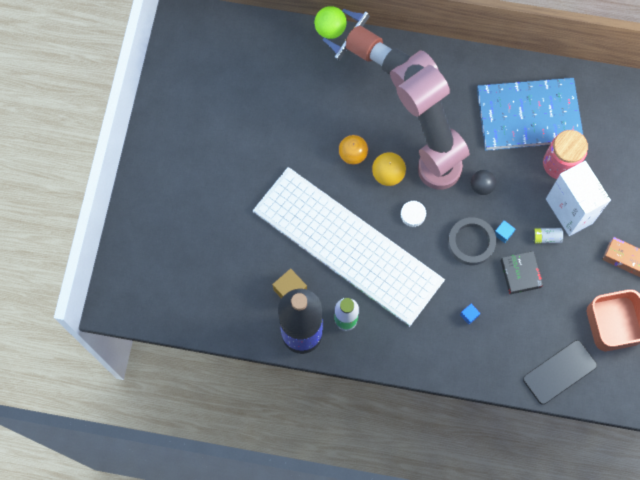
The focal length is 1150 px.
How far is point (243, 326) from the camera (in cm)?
251.5
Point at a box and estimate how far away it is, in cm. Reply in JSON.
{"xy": [521, 272], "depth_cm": 252.0}
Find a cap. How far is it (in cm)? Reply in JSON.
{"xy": [413, 214], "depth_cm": 256.6}
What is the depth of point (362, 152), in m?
2.57
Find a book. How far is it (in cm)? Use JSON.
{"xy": [527, 112], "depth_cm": 263.4}
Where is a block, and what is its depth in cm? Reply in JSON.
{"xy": [288, 283], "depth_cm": 248.8}
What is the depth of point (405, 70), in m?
2.49
